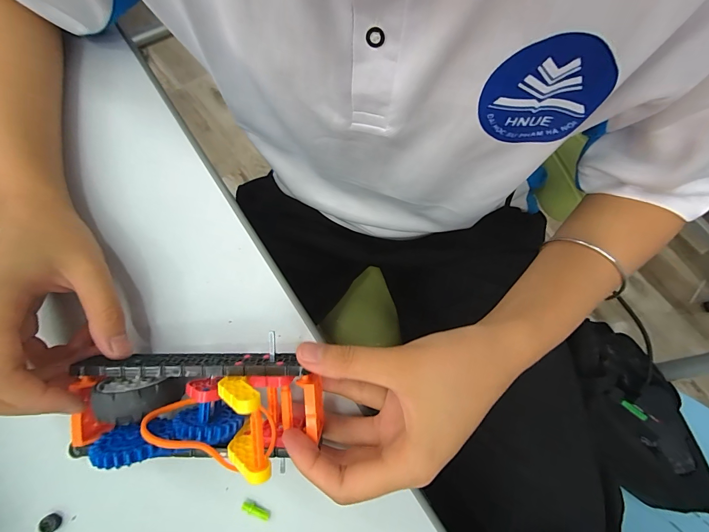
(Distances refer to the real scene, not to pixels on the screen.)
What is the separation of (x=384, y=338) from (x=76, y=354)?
0.398 meters

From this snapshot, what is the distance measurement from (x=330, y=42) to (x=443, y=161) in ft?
0.378

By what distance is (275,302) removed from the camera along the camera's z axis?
0.852 feet

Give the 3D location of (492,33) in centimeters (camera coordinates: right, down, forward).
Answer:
(7.1, -11.9, 17.2)

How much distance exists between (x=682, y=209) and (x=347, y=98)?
0.872ft

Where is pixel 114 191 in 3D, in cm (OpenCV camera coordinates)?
(-19.8, -6.1, 27.8)

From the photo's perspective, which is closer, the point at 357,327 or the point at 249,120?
the point at 249,120

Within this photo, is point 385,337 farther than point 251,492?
Yes

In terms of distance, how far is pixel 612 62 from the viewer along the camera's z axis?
17.0 cm

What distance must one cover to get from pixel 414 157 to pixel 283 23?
0.408 feet

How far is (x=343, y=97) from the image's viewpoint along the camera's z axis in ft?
0.748

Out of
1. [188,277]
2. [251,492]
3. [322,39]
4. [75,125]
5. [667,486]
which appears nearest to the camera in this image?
[322,39]

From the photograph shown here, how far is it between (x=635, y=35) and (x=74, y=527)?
422 mm

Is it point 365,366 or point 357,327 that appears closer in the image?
point 365,366

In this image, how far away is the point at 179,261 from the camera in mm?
266

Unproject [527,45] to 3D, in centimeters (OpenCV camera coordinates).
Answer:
(8.9, -11.3, 17.3)

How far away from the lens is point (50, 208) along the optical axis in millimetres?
236

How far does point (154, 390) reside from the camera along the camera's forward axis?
7.87 inches

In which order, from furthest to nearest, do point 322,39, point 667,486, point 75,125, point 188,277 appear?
point 667,486 → point 75,125 → point 188,277 → point 322,39

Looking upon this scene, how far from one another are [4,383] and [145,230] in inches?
5.20

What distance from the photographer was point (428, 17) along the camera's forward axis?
0.578 feet

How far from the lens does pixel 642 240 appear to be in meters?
0.246

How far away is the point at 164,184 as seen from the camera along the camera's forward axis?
11.26 inches
